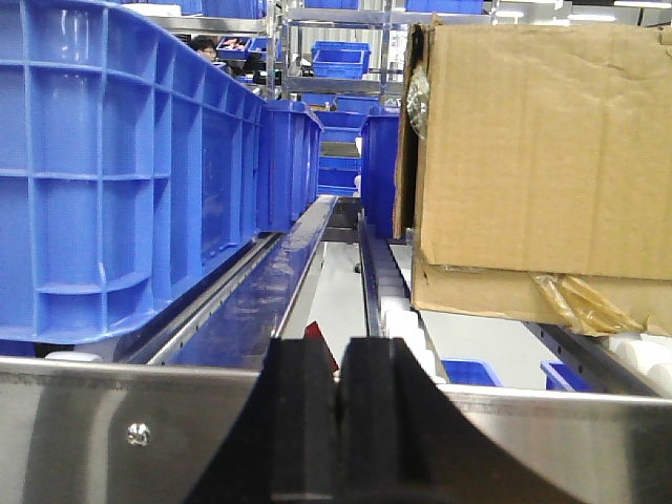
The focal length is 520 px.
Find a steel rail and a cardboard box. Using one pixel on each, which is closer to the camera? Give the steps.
Steel rail: pixel (127, 420), depth ≈ 18.8 cm
Cardboard box: pixel (536, 159), depth ≈ 33.1 cm
Depths: 18.8 < 33.1
Closer to the camera: steel rail
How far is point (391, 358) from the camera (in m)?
0.104
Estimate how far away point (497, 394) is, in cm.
19.7
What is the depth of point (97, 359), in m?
0.260
